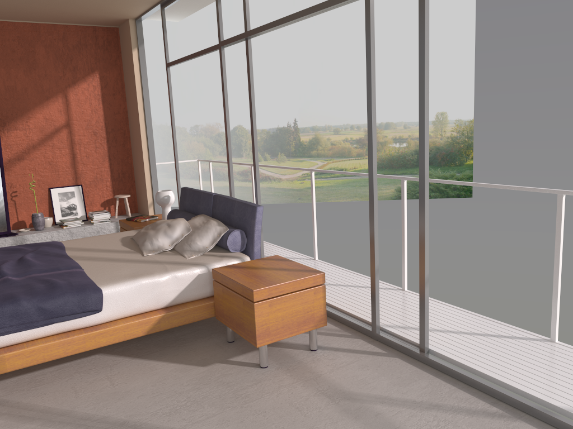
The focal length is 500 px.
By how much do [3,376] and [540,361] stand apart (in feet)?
11.4

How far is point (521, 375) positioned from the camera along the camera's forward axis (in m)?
2.88

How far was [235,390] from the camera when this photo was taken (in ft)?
9.88

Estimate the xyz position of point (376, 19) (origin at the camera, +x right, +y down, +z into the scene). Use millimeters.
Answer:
(4095, -8863, 22488)

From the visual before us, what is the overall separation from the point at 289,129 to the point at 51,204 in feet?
57.0

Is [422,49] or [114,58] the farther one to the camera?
[114,58]

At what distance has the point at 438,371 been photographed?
10.2 ft

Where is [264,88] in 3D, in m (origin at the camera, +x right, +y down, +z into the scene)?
(-1.05, -6.02, 23.66)

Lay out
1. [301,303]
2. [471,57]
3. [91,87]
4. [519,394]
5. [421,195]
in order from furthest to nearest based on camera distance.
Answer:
[471,57], [91,87], [301,303], [421,195], [519,394]

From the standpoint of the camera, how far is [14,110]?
6948mm

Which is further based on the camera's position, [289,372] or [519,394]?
[289,372]

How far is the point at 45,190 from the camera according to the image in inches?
287

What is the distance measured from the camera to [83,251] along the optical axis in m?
4.35

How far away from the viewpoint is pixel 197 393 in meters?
3.00

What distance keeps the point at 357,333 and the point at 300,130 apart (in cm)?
2071

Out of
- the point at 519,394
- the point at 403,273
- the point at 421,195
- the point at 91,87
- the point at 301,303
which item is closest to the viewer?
the point at 519,394

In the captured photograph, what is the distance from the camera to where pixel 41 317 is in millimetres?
3089

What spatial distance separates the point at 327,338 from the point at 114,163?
5.37m

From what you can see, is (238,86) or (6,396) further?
(238,86)

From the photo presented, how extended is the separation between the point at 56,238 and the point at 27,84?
221cm

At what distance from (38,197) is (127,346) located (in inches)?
176

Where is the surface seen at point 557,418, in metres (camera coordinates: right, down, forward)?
(1.36, 1.02, 2.49)

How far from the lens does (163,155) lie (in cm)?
2488
